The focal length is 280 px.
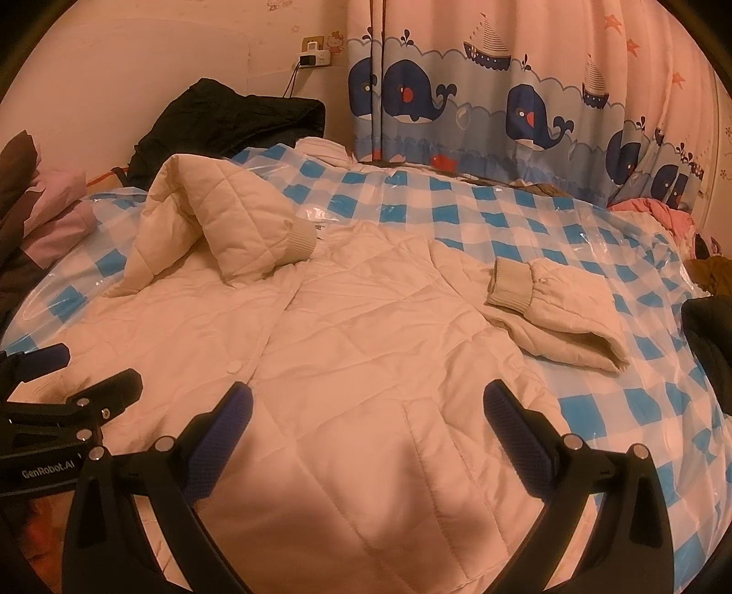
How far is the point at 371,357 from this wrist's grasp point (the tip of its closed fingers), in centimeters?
11.7

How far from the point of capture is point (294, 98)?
2.266 feet

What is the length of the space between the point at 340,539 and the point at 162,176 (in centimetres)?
42.4

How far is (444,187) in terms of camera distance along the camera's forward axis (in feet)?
2.00

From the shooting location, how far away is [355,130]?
782mm

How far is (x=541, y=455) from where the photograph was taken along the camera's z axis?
2.43 inches

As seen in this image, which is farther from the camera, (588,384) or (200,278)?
(200,278)

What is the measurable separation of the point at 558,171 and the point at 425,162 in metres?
0.49

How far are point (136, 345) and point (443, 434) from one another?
0.947ft

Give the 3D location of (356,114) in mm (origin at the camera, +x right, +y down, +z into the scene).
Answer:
(-35, -614, 748)

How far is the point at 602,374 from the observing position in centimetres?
24.5

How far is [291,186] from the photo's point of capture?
0.57 meters

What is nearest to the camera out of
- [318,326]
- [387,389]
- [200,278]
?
[387,389]

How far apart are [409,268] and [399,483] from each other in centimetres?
28.8

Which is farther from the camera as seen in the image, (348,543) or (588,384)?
(588,384)

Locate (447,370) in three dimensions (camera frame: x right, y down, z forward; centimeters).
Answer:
(7.2, 5.8, 24.3)

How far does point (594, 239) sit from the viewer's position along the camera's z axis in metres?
0.49

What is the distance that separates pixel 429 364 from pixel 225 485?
0.19 metres

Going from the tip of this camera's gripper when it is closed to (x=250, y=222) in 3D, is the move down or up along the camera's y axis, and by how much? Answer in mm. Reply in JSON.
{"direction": "up", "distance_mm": 139}

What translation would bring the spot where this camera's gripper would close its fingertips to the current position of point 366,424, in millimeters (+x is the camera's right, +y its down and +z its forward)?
(-2, 46, 57)

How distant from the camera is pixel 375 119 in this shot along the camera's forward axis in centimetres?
76.3

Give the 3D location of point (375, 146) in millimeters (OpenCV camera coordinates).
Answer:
(27, -525, 819)

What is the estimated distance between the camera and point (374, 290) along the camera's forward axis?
13.27 inches

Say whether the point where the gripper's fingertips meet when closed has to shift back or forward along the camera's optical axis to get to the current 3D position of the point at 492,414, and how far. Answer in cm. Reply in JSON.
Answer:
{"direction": "back", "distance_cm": 3.0}

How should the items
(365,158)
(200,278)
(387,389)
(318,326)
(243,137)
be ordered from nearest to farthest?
(387,389) → (318,326) → (200,278) → (243,137) → (365,158)

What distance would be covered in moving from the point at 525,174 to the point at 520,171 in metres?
0.02
